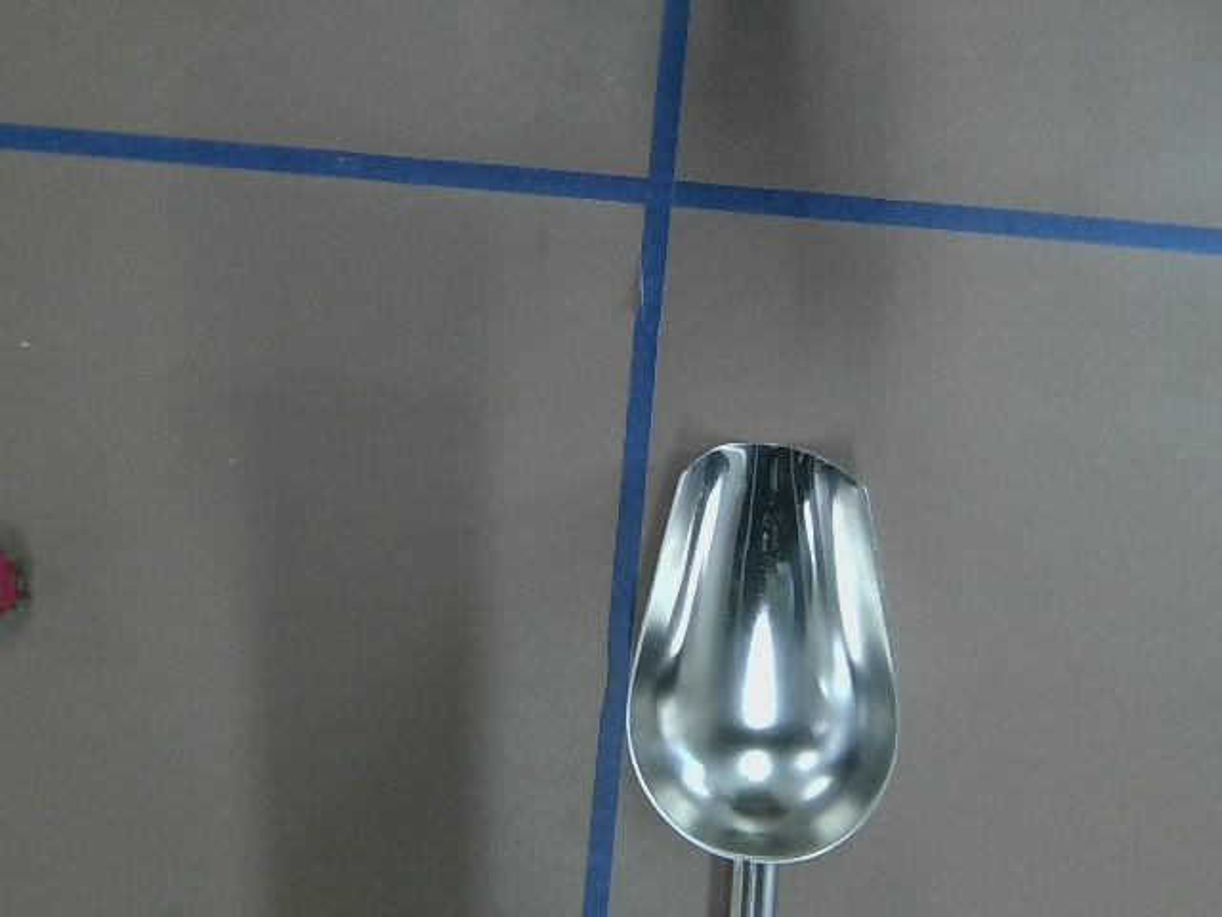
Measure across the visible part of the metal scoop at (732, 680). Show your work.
Real size ≈ 10.0 cm
Opposite edges: (631, 680), (894, 680)
Apparent size = 894 - 631 = 263 px
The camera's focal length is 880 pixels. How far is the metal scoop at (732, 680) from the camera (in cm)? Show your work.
Depth = focal length · real size / apparent size = 880 · 10.0 / 263 = 33.5 cm
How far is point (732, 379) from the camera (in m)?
0.344
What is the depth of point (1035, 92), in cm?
34.0
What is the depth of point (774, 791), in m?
0.333
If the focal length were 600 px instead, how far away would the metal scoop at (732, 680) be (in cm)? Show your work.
Depth = focal length · real size / apparent size = 600 · 10.0 / 263 = 22.8 cm
